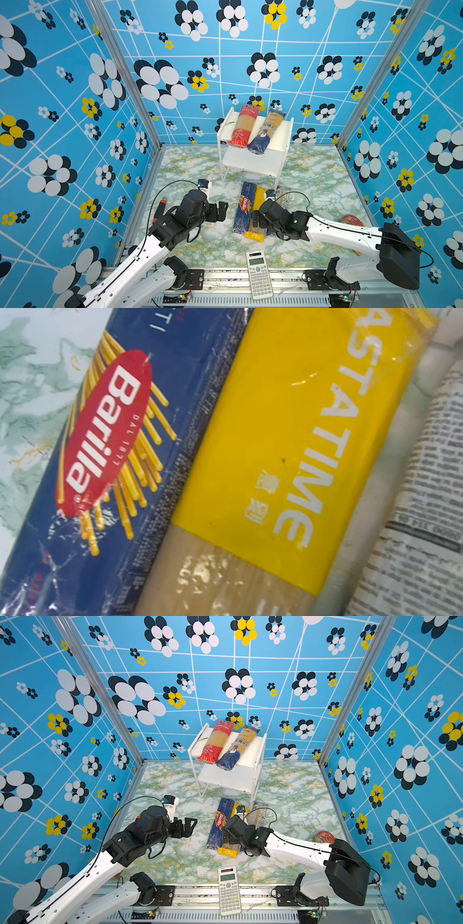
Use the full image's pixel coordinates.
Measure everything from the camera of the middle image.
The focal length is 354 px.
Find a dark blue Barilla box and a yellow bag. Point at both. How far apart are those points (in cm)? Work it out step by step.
Dark blue Barilla box: at (121, 434), depth ≈ 17.1 cm
Yellow bag: at (295, 407), depth ≈ 16.3 cm
Difference in the image plane ≈ 8.1 cm
Depth difference = 17.1 - 16.3 = 0.8 cm
Total distance = √(difference in the image plane² + depth difference²) = √(8.1² + 0.8²) = 8.1 cm
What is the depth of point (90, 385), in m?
0.18
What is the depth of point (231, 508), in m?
0.16
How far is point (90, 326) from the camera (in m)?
0.24
